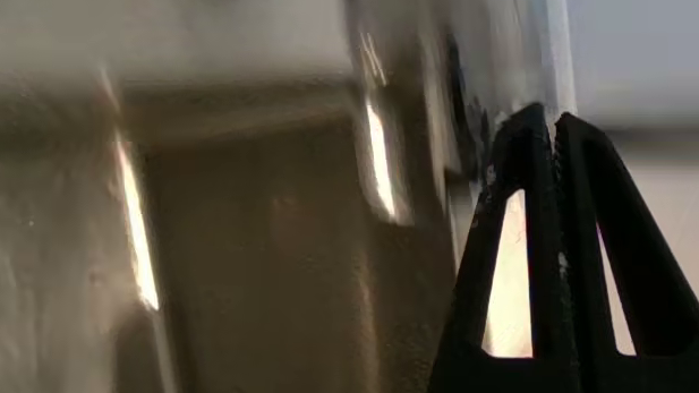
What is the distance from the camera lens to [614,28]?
533 millimetres

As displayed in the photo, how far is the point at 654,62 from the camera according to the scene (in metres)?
0.528

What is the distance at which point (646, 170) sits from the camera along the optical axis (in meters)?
0.544

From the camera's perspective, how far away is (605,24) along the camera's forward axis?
0.535 meters

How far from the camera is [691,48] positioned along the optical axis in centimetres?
51.7
